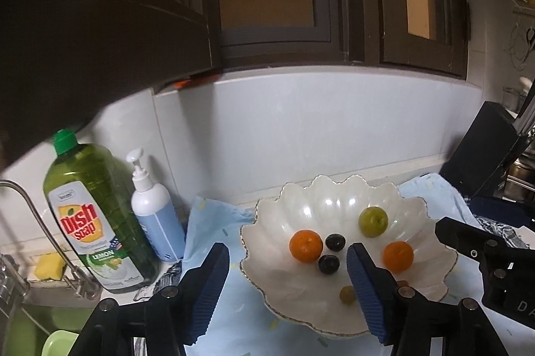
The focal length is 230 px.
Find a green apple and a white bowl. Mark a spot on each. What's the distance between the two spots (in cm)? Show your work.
Green apple: at (373, 221), depth ≈ 33.0 cm
White bowl: at (297, 292), depth ≈ 27.0 cm
Gap in the image plane ≈ 14.2 cm
Depth gap = 33.0 − 27.0 = 6.0 cm
Distance = √(gap in the image plane² + depth gap²) = √(14.2² + 6.0²) = 15.4 cm
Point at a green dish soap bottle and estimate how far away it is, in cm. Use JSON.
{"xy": [87, 197], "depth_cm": 19.1}
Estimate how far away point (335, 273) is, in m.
0.30
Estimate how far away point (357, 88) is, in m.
0.35
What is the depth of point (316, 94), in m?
0.34
